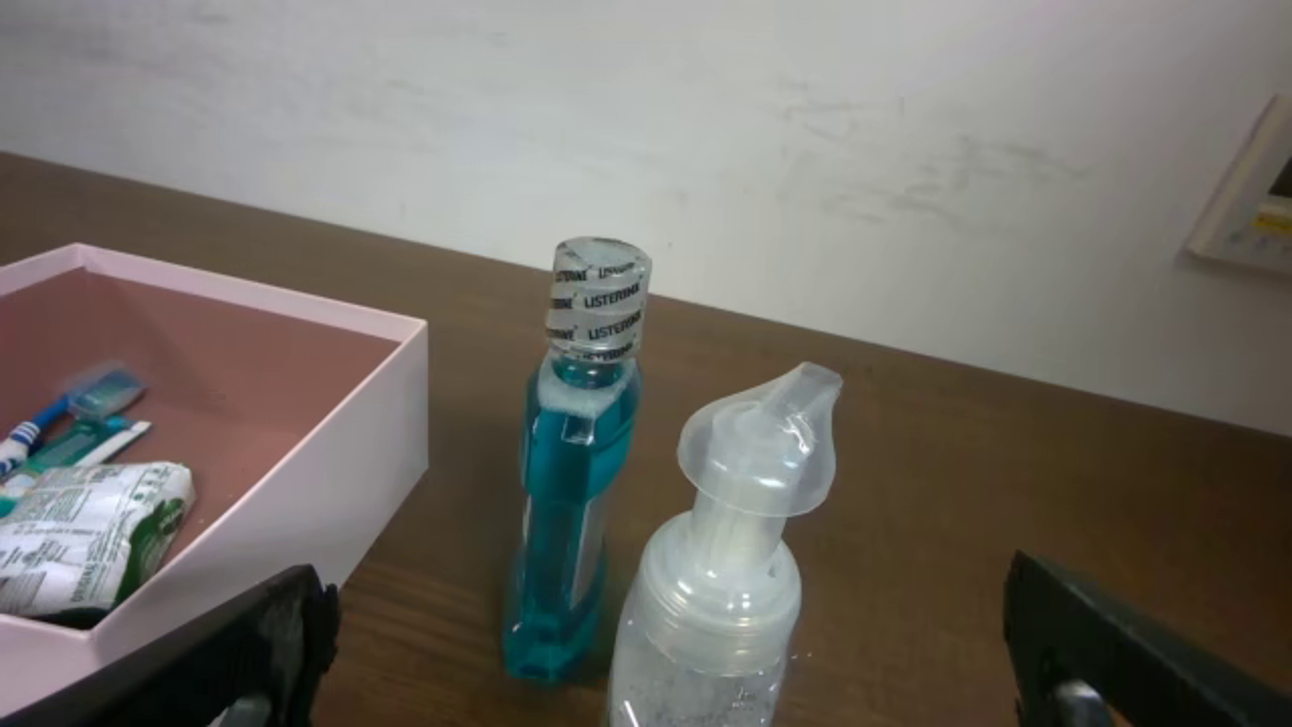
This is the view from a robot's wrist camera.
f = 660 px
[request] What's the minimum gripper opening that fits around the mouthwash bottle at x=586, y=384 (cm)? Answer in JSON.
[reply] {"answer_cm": 3.2}
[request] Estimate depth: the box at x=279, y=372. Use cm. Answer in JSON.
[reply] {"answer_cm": 35.0}
